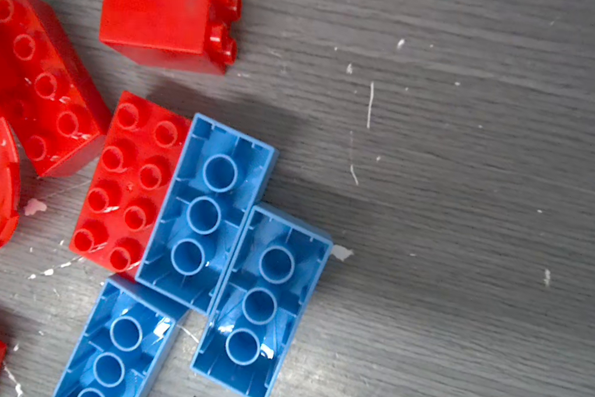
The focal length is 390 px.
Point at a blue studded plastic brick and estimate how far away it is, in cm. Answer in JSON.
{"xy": [282, 253], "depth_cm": 13.8}
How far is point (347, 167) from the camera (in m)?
0.158
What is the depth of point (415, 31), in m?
0.150
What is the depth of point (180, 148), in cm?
14.8
